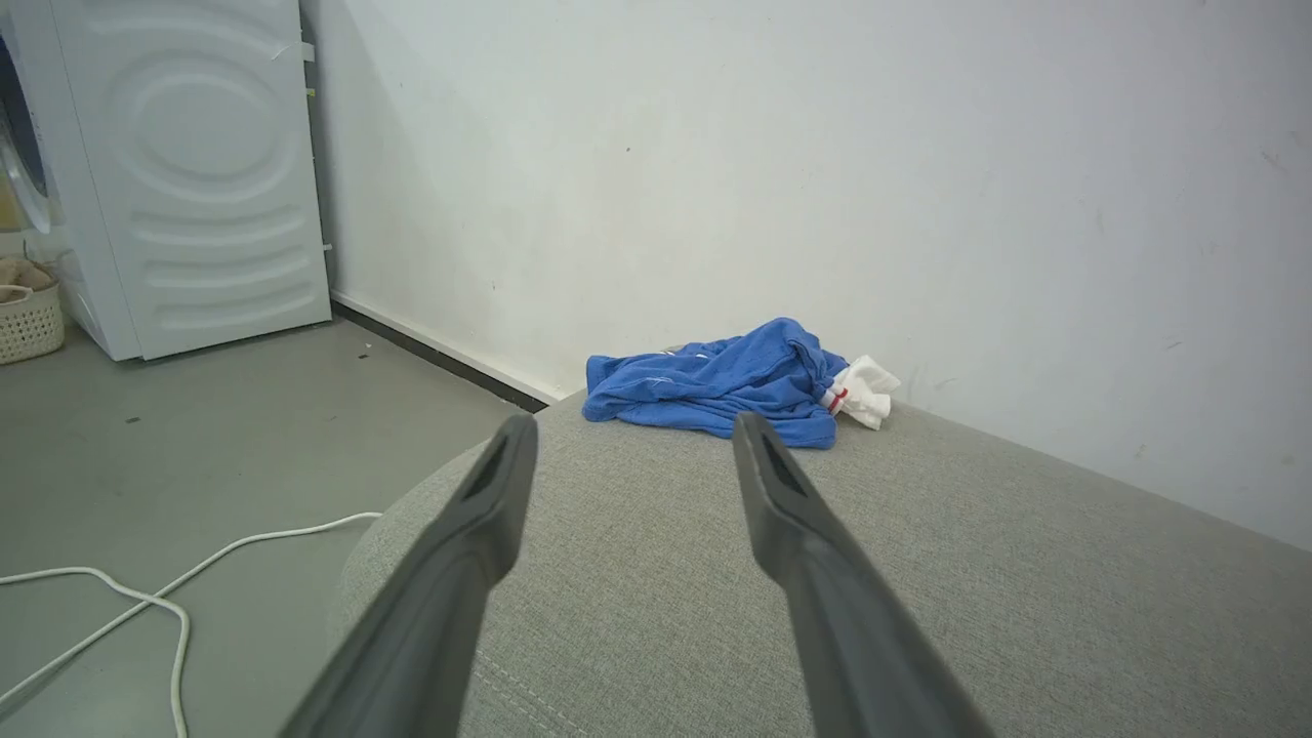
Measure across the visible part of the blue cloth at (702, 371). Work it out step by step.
Physical span: about 22.8 cm
Opposite edges: (592, 357), (829, 387)
Span in pixels = sqrt((829 - 592)^2 + (387 - 357)^2) = 239 px
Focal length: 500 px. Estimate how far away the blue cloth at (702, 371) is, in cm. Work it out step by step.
Depth = focal length * physical span / span in pixels = 500 * 22.8 / 239 = 47.7 cm
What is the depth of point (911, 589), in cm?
30.0
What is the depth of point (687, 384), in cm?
45.7
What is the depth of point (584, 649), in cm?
27.0
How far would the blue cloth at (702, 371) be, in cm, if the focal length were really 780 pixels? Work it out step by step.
Depth = focal length * physical span / span in pixels = 780 * 22.8 / 239 = 74.4 cm
